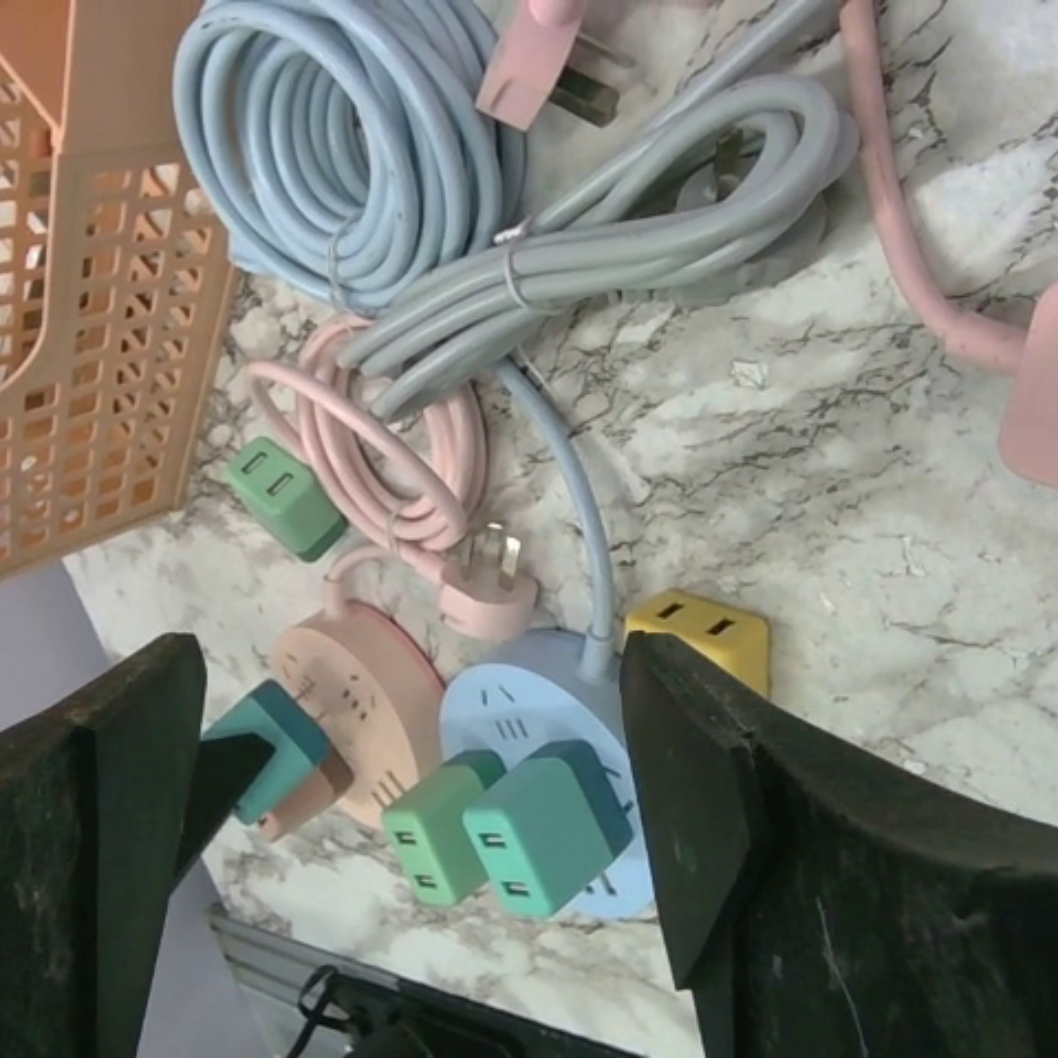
Would it be false to say the teal plug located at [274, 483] is to the right of the green adapter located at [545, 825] from the camera's view?
=> yes
Suppose the robot spins its wrist half a turn around the camera's viewing axis. Would the green adapter then appear left or right of the teal plug?
=> left
